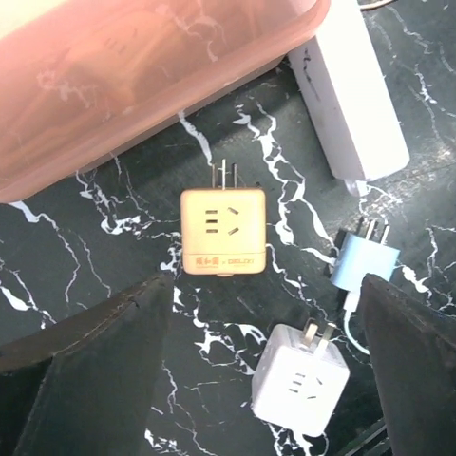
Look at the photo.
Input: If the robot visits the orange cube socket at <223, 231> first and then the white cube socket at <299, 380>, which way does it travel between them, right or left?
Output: right
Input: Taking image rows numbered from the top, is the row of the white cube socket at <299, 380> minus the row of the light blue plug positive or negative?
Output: positive
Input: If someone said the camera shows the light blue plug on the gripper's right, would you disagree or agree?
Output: agree
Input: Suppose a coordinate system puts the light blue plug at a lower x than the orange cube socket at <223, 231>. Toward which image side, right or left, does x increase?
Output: left
